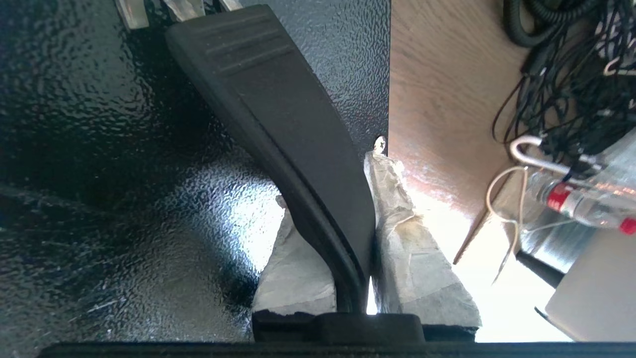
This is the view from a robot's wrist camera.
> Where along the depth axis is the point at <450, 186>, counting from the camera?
64.6 cm
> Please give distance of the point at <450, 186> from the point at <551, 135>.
27.4 cm
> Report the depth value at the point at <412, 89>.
51.2 cm
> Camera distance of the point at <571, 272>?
74.0 cm
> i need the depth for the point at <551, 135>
70.1 cm
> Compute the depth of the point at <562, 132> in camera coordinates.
71.5 cm
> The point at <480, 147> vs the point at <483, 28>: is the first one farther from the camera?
yes
